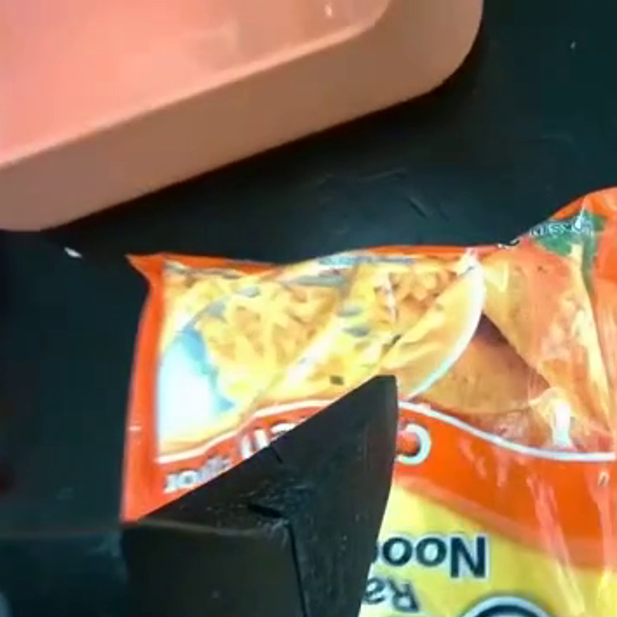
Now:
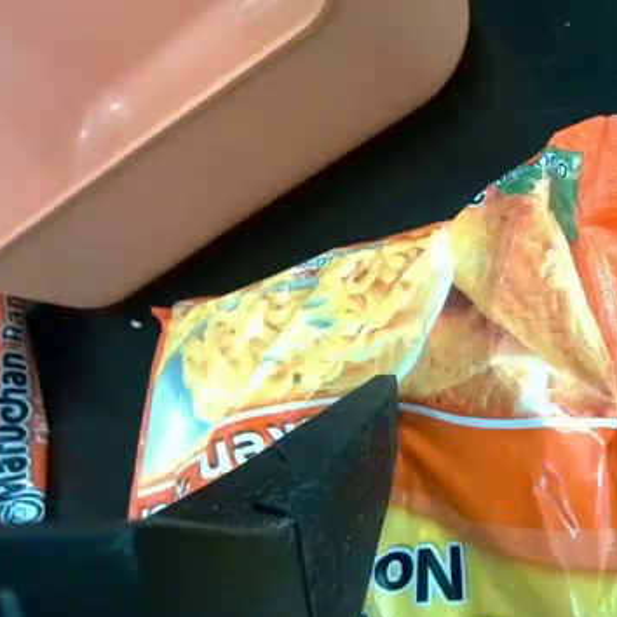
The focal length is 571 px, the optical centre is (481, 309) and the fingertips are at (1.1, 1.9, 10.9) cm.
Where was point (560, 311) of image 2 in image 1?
[583, 364]
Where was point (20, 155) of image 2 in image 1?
out of view
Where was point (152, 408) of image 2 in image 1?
[160, 373]
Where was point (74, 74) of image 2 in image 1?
out of view
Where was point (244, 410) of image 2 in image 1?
[285, 403]
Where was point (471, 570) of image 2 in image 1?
[493, 557]
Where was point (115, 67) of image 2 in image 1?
out of view
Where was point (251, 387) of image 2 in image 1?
[288, 382]
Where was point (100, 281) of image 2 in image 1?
[39, 210]
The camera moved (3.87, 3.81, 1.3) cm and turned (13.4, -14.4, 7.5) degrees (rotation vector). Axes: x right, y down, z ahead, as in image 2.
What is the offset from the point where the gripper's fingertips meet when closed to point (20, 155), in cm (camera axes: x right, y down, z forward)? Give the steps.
In image 1: out of view, so can't triangulate
Estimated depth ~ 23.2 cm
Right of the camera ~ -19.0 cm
Down from the camera ~ -6.3 cm
Offset = (right, down, depth) - fingertips = (-19.0, -6.3, 23.2) - (1.1, 1.9, 10.9) = (-20.1, -8.2, 12.3) cm
Between the fingers? no
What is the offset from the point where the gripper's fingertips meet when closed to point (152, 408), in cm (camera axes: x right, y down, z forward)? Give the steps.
In image 1: (160, 373)
Lens distortion: small
Without the rotation = (160, 373) rotated by (-13.4, 14.4, -7.5) degrees = (334, 533)
Shift in x = 334 - 152 = 182 px
Pixels from centre = 334 - 481 = -147 px
Depth = (focal length * move right - pixels from centre * move ahead) / shift = (571 * 3.87 - (-147) * 1.3) / 182 = (2209.77 - (-191.1)) / 182 = 2400.87 / 182 = 13.2 cm
Right of the camera = (x - centre x) * depth / focal length = (152 - 481) * 13.2 / 571 = -7.6 cm
Down from the camera = (y - centre y) * depth / focal length = (408 - 309) * 13.2 / 571 = 2.3 cm
Offset = (right, down, depth) - fingertips = (-7.6, 2.3, 13.2) - (1.1, 1.9, 10.9) = (-8.7, 0.4, 2.3) cm
Between the fingers? no
